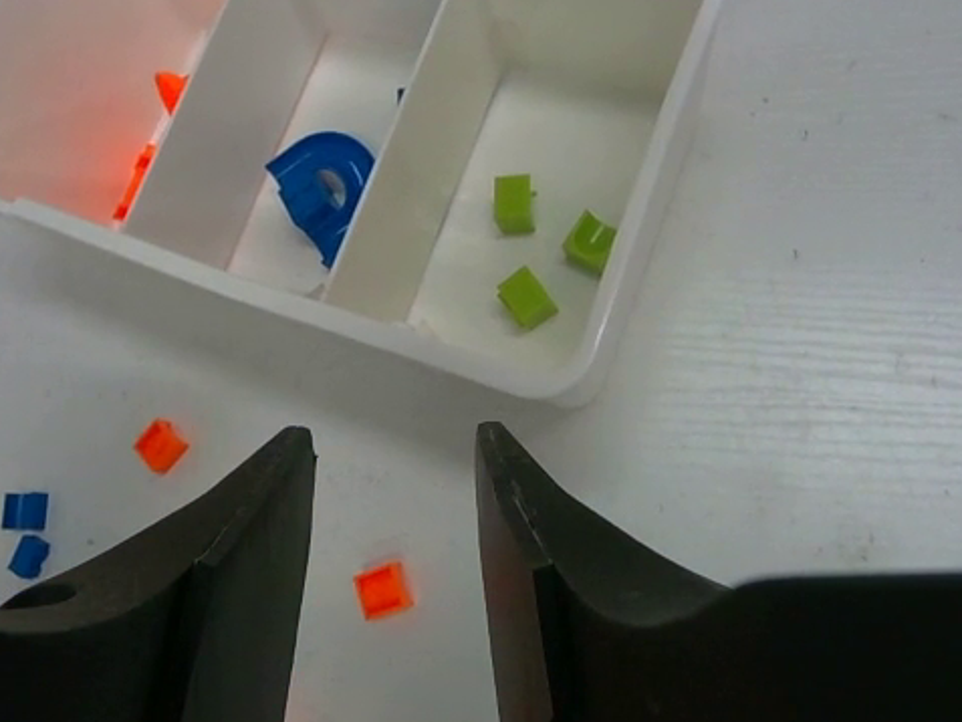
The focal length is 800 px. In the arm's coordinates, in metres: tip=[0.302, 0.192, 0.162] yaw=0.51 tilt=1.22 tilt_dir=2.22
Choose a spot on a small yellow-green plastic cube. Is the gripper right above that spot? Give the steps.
Small yellow-green plastic cube: at (523, 293)
Going straight down, the gripper lands at: (547, 514)
Offset right in the image ≈ 0.001 m
Offset up in the image ≈ 0.072 m
Image right, in the arm's axes = (cos(yaw), sin(yaw)) = (cos(0.51), sin(0.51)) = (0.873, 0.488)
Image up, in the arm's axes = (-sin(yaw), cos(yaw)) = (-0.488, 0.873)
Move = offset right × image right + offset up × image up = 0.001 × (0.873, 0.488) + 0.072 × (-0.488, 0.873) = (-0.034, 0.063) m
New position = tip + move = (0.302, 0.192) + (-0.034, 0.063) = (0.268, 0.255) m
Distance to move = √((-0.034)² + 0.063²) = 0.072 m
Lined up (within 0.02 m)? 0.072 ≥ 0.02, so no
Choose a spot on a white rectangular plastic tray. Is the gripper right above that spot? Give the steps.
White rectangular plastic tray: at (541, 11)
Going straight down, the gripper lands at: (547, 514)
Offset right in the image ≈ 0.019 m
Offset up in the image ≈ 0.160 m
Image right, in the arm's axes = (cos(yaw), sin(yaw)) = (cos(0.51), sin(0.51)) = (0.873, 0.488)
Image up, in the arm's axes = (-sin(yaw), cos(yaw)) = (-0.488, 0.873)
Move = offset right × image right + offset up × image up = 0.019 × (0.873, 0.488) + 0.160 × (-0.488, 0.873) = (-0.061, 0.149) m
New position = tip + move = (0.302, 0.192) + (-0.061, 0.149) = (0.241, 0.341) m
Distance to move = √((-0.061)² + 0.149²) = 0.161 m
Lined up (within 0.02 m)? 0.161 ≥ 0.02, so no
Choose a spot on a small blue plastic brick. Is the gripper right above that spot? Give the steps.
Small blue plastic brick: at (35, 549)
Going straight down, the gripper lands at: (547, 514)
Offset right in the image ≈ -0.217 m
Offset up in the image ≈ -0.006 m
Image right, in the arm's axes = (cos(yaw), sin(yaw)) = (cos(0.51), sin(0.51)) = (0.873, 0.488)
Image up, in the arm's axes = (-sin(yaw), cos(yaw)) = (-0.488, 0.873)
Move = offset right × image right + offset up × image up = -0.217 × (0.873, 0.488) + (-0.006) × (-0.488, 0.873) = (-0.187, -0.111) m
New position = tip + move = (0.302, 0.192) + (-0.187, -0.111) = (0.115, 0.081) m
Distance to move = √((-0.187)² + (-0.111)²) = 0.217 m
Lined up (within 0.02 m)? 0.217 ≥ 0.02, so no
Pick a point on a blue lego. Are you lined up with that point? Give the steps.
Blue lego: at (321, 172)
Going straight down, the gripper lands at: (547, 514)
Offset right in the image ≈ -0.078 m
Offset up in the image ≈ 0.134 m
Image right, in the arm's axes = (cos(yaw), sin(yaw)) = (cos(0.51), sin(0.51)) = (0.873, 0.488)
Image up, in the arm's axes = (-sin(yaw), cos(yaw)) = (-0.488, 0.873)
Move = offset right × image right + offset up × image up = -0.078 × (0.873, 0.488) + 0.134 × (-0.488, 0.873) = (-0.133, 0.079) m
New position = tip + move = (0.302, 0.192) + (-0.133, 0.079) = (0.169, 0.271) m
Distance to move = √((-0.133)² + 0.079²) = 0.155 m
Lined up (within 0.02 m)? 0.155 ≥ 0.02, so no
